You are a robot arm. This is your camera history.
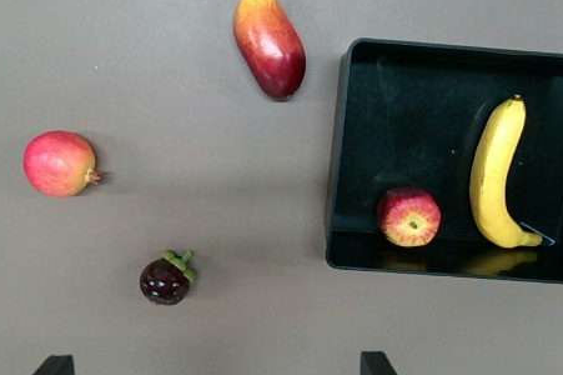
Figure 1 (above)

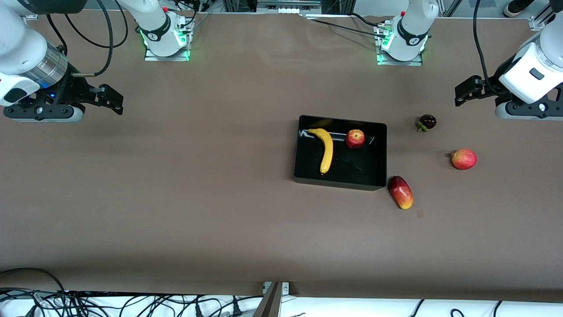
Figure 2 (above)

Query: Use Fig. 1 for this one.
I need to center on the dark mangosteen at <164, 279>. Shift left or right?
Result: left
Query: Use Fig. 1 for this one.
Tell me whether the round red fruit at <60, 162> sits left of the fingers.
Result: yes
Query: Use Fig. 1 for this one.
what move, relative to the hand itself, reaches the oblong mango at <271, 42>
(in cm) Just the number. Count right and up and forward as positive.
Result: 3.1, 17.8, 36.9
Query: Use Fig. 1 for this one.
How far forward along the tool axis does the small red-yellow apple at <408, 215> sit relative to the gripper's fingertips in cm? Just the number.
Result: 38.5
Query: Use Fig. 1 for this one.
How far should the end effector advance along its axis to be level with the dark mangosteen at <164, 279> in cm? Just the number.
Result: 41.5
